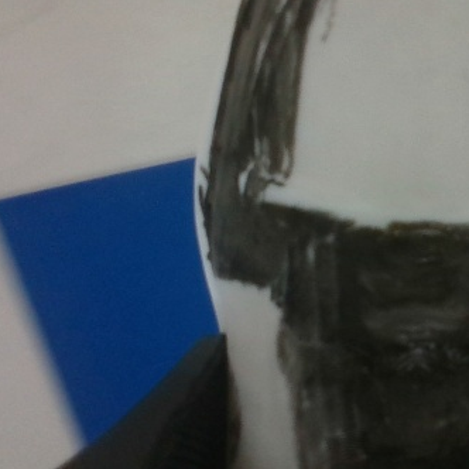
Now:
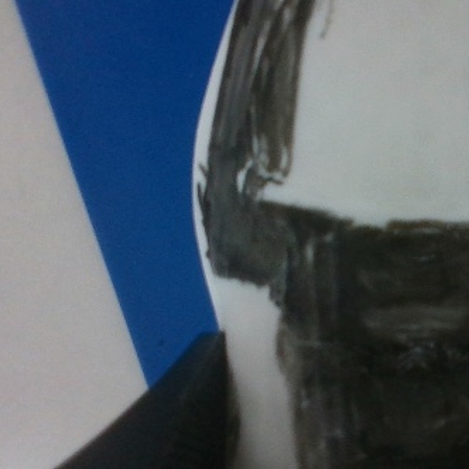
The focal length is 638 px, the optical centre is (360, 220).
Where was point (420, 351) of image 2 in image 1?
moved
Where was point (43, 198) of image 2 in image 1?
[13, 348]
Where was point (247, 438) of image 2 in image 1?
on the gripper
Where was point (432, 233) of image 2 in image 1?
moved
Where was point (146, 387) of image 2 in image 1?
[65, 438]
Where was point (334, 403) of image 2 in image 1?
moved
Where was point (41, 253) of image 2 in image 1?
[11, 375]
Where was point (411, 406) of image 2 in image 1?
moved
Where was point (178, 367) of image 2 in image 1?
on the gripper
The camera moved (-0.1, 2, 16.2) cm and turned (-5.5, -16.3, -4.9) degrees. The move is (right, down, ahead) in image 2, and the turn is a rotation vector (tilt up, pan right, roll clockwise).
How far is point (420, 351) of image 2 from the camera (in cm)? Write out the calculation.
In image 1: it moved, so can't triangulate
Estimated depth ≈ 8.7 cm
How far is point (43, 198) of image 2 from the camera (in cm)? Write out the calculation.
In image 1: (13, 348)
Lens distortion: small
Without the rotation = (13, 348) rotated by (5.5, 16.3, 4.9) degrees = (218, 256)
Shift in x = 218 − 43 = 175 px
Pixels from centre = 218 − 360 = -142 px
Depth = (focal length × move right − pixels from centre × move ahead) / shift = (638 × (-0.1) − (-142) × 16.2) / 175 = (-63.8 − (-2300.4)) / 175 = 2236.6 / 175 = 12.8 cm
